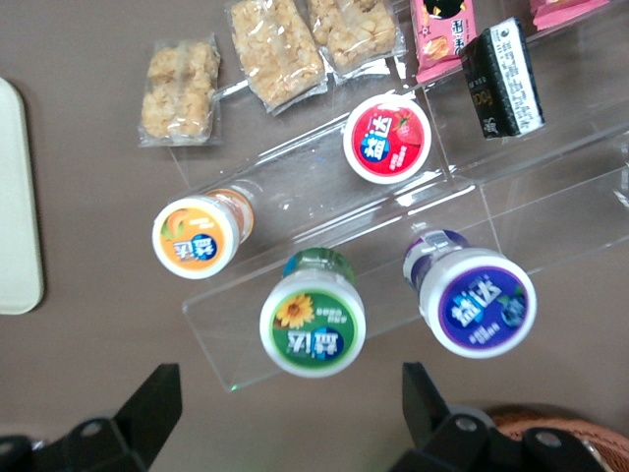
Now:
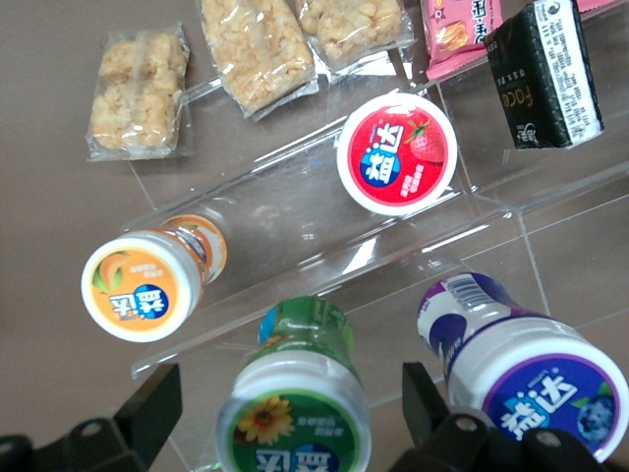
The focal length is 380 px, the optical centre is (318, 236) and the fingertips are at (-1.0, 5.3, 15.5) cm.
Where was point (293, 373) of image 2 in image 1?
[313, 281]
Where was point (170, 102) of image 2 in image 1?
[206, 99]
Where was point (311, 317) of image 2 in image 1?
[323, 256]
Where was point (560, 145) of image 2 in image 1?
[512, 134]
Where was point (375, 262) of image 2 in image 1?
[371, 222]
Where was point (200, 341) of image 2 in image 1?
[235, 284]
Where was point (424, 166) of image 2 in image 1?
[406, 147]
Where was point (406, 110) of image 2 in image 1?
[394, 106]
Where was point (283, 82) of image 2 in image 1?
[299, 83]
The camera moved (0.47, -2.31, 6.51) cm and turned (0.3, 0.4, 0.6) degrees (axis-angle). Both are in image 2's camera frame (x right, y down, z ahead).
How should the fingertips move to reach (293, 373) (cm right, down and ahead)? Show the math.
Match in image 1: (313, 281)
Lens distortion: small
Without the rotation = (313, 281) rotated by (-0.3, -0.4, -0.6) degrees = (311, 283)
Shift in y = 283 - 373 = -90 px
Pixels from centre = 283 - 236 = 47 px
Depth = (focal length · move down - pixels from centre · move ahead) / shift = (380 · (-2.31) - 47 · 6.51) / (-90) = (-877.8 - 305.97) / (-90) = -1183.77 / (-90) = 13.2 cm
Right of the camera = (x - centre x) · depth / focal length = (293 - 318) · 13.2 / 380 = -0.9 cm
Down from the camera = (y - centre y) · depth / focal length = (373 - 236) · 13.2 / 380 = 4.8 cm
Offset = (right, down, depth) - fingertips = (-0.9, 4.8, 13.2) - (-1.0, 5.3, 15.5) = (0.1, -0.5, -2.3) cm
Between the fingers? yes
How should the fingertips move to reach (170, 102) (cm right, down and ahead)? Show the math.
Match in image 1: (206, 99)
Lens distortion: small
Without the rotation = (206, 99) rotated by (-0.3, -0.4, -0.6) degrees = (202, 102)
Shift in x = 202 - 170 = 32 px
Pixels from centre = 202 - 318 = -116 px
Depth = (focal length · move right - pixels from centre · move ahead) / shift = (380 · 0.47 - (-116) · 6.51) / 32 = (178.6 - (-755.16)) / 32 = 933.76 / 32 = 29.2 cm
Right of the camera ≈ -11.5 cm
Down from the camera ≈ -10.4 cm
Offset = (right, down, depth) - fingertips = (-11.5, -10.4, 29.2) - (-1.0, 5.3, 15.5) = (-10.5, -15.7, 13.7) cm
Between the fingers? no
